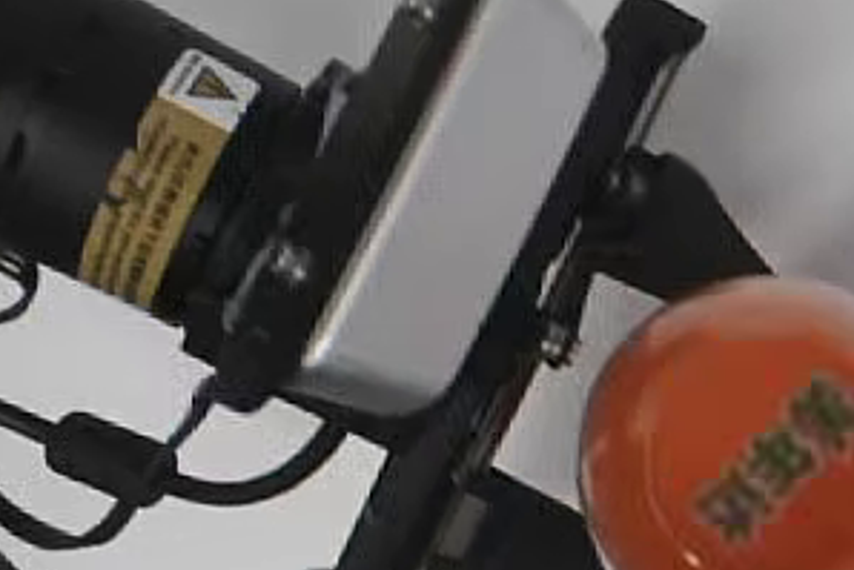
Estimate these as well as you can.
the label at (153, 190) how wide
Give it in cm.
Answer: Somewhere near 1.5 centimetres.
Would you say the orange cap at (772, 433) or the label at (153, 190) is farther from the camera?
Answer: The label sits farther back.
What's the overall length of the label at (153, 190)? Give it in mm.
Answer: That's around 49 millimetres.
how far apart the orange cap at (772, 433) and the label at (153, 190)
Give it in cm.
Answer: Estimated: 15.3 centimetres.
